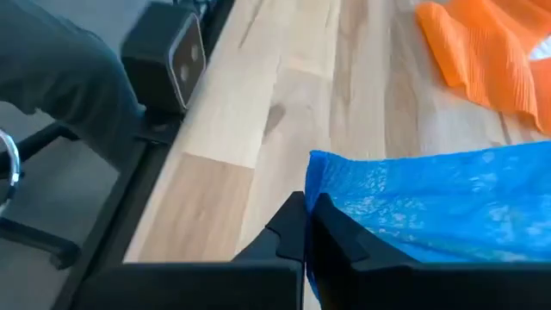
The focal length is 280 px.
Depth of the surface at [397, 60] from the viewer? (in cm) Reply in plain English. The surface at [397, 60] is at a depth of 24.8 cm.
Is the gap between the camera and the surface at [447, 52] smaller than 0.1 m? no
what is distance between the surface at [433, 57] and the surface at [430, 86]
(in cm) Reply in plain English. The actual distance between the surface at [433, 57] and the surface at [430, 86] is close to 4.1 cm.
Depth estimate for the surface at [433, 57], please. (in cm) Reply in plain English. The z-distance from the camera to the surface at [433, 57] is 26.0 cm.
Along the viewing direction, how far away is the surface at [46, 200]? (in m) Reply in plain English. The surface at [46, 200] is at a depth of 0.796 m.
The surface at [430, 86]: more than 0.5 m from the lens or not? no
